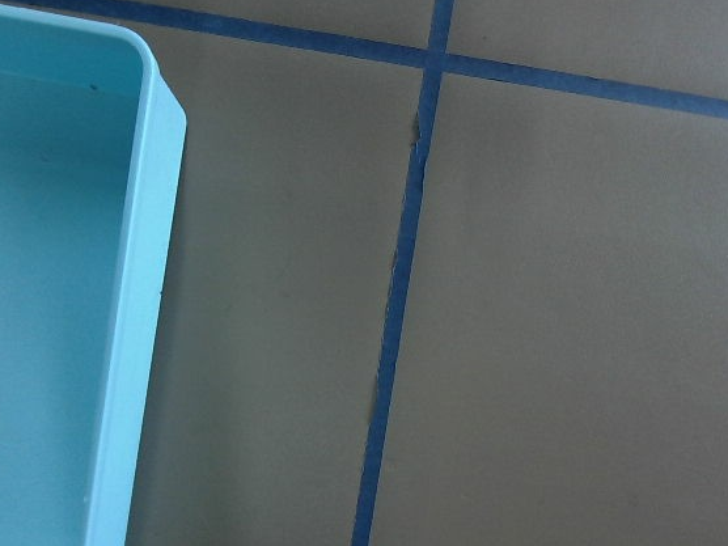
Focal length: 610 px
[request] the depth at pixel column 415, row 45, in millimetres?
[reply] Roughly 334 mm from the viewpoint.
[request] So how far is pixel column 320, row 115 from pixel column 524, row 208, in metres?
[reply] The distance is about 0.127 m.
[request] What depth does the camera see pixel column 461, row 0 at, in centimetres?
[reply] Approximately 33.3 cm.
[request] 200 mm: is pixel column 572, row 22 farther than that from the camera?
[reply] Yes
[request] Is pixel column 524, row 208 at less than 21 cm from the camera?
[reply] No
